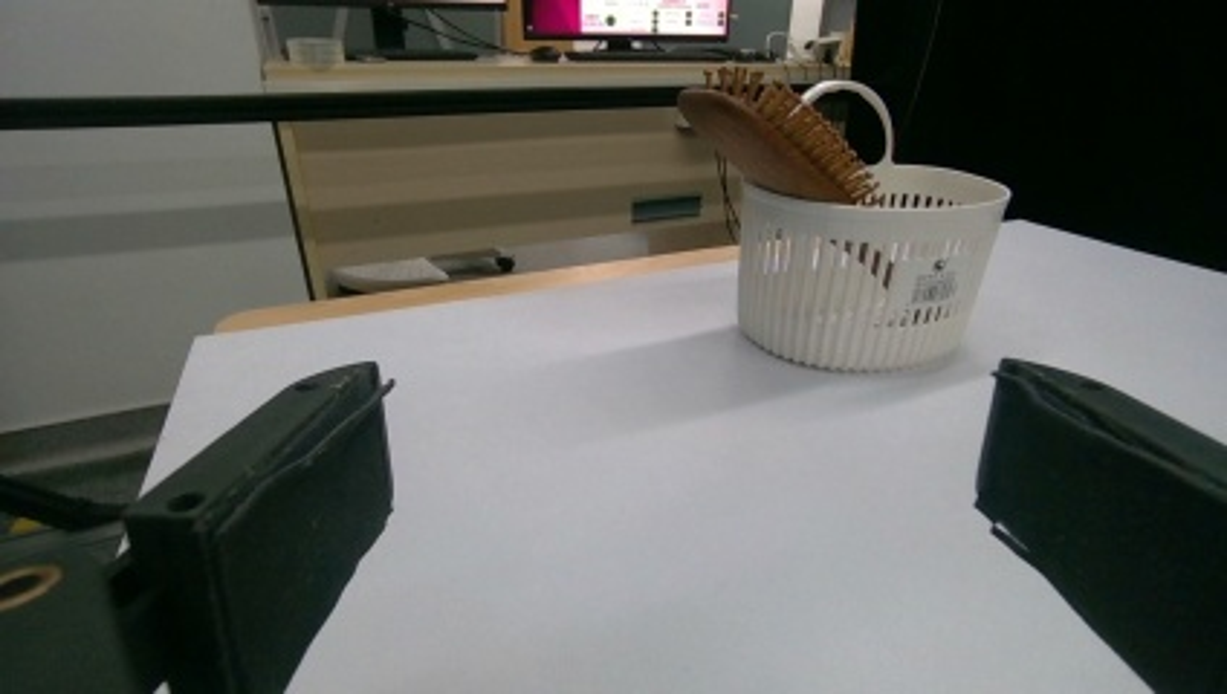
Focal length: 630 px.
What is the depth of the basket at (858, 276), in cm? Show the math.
True size: about 14.7 cm
Edges: (744, 194), (982, 276)
Size in pixels = sqrt((982 - 744)^2 + (276 - 194)^2) = 252 px
Depth = focal length * true size / size in pixels = 630 * 14.7 / 252 = 36.8 cm
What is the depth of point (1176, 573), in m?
0.065
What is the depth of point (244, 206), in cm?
126.7
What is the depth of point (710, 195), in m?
1.753
